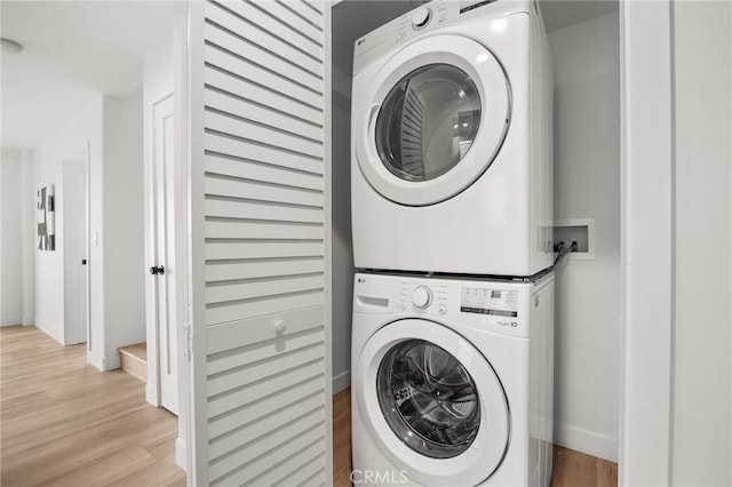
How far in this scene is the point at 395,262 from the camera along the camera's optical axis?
48.4 inches

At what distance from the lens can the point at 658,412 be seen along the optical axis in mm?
238

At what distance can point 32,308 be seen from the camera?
4430 mm

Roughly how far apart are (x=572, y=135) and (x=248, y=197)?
1595 millimetres

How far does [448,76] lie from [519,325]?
83 centimetres

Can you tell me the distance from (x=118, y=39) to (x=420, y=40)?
203 centimetres

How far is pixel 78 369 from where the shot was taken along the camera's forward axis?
2.93m

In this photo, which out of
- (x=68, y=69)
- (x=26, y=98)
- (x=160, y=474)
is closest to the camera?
(x=160, y=474)

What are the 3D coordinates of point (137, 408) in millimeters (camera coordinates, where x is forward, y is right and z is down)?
(2252, -1491, 1080)

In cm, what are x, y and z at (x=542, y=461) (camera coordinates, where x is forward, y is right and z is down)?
(120, 61, 76)

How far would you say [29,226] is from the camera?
176 inches

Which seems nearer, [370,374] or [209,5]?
[209,5]

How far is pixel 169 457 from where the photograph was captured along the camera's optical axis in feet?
5.72

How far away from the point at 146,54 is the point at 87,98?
1153mm

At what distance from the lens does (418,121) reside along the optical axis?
4.09 feet

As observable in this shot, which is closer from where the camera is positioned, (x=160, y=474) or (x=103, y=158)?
(x=160, y=474)

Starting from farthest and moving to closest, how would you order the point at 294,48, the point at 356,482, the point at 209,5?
the point at 356,482, the point at 294,48, the point at 209,5

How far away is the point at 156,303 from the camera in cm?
223

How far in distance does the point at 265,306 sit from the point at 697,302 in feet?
3.08

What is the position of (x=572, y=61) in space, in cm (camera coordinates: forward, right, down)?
(170, 102, -90)

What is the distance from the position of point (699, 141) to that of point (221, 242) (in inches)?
35.2

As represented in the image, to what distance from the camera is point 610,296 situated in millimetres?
1610

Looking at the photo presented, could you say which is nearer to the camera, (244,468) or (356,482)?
(244,468)
